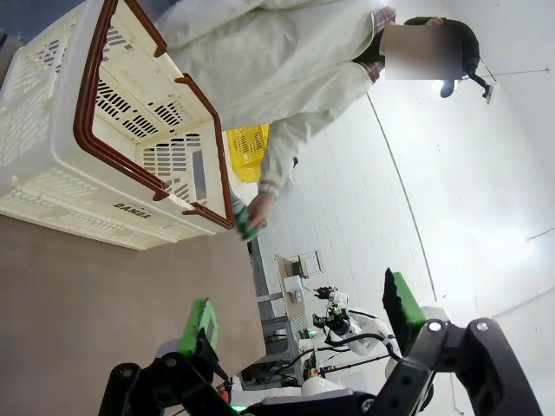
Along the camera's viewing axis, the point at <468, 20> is 403.7 centimetres out.
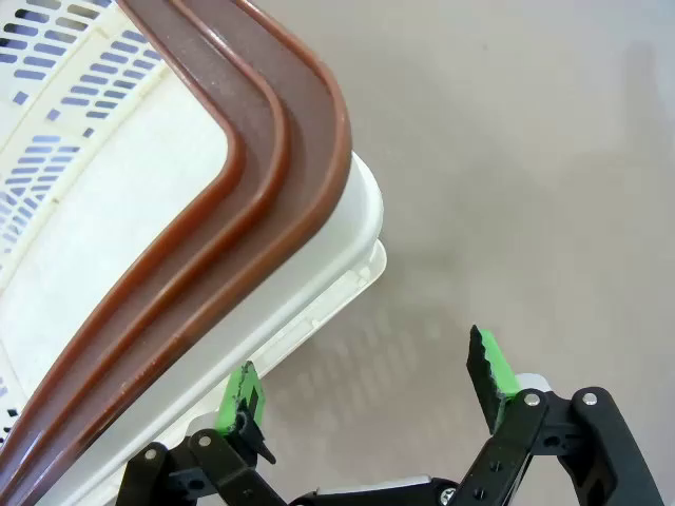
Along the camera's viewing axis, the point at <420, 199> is 24.6 centimetres out.
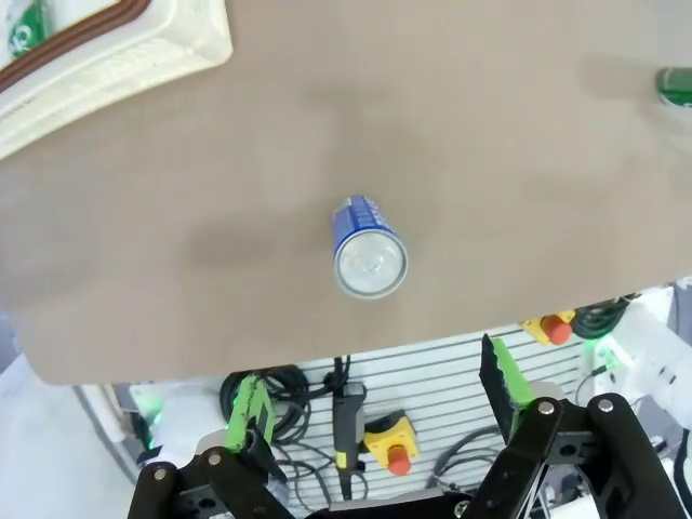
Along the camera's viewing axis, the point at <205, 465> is 9.5 centimetres out.
